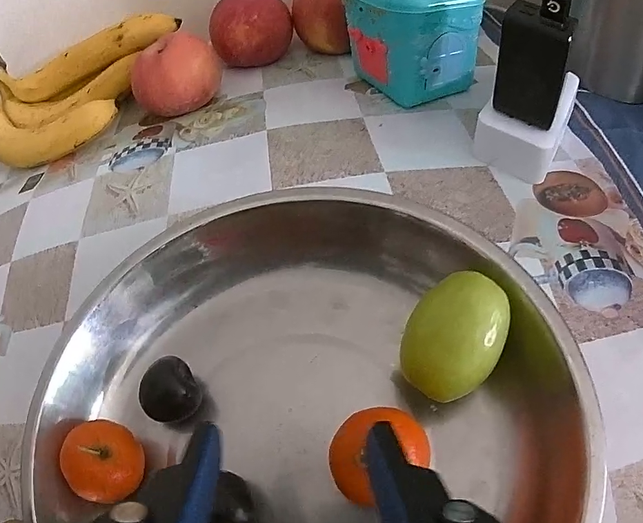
**Question:** How much distance separates the camera from the orange at pixel (350, 455)? Give it in mm. A rough figure will do. Digits only.
**Answer:** 131

**Question:** The teal box at pixel (412, 35) farther than pixel (635, 386) by? Give it in mm. A rough figure will do. Digits only.
**Answer:** 81

**Question:** How far does the teal box at pixel (412, 35) sit from the orange at pixel (350, 455)? Give it in mm. A rough figure will do. Digits only.
**Answer:** 236

